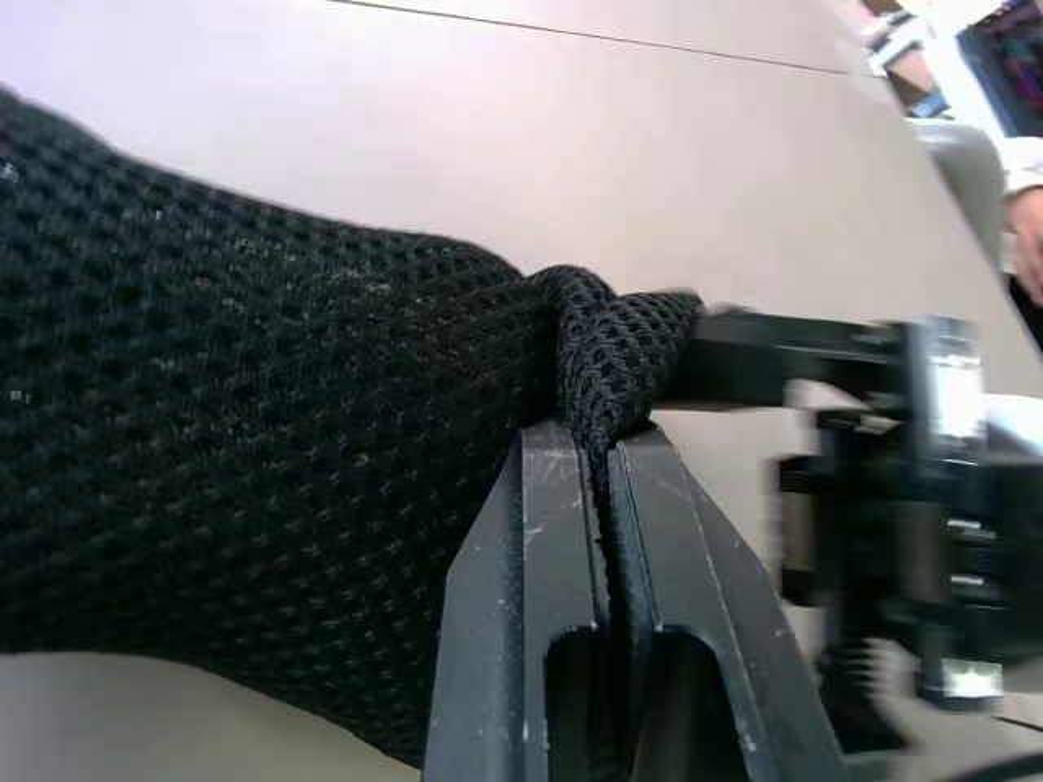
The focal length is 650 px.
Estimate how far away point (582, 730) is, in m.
0.056
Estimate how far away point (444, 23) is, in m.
0.235
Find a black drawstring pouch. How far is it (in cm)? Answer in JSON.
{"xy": [277, 487], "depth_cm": 7.6}
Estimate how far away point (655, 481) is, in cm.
6.9
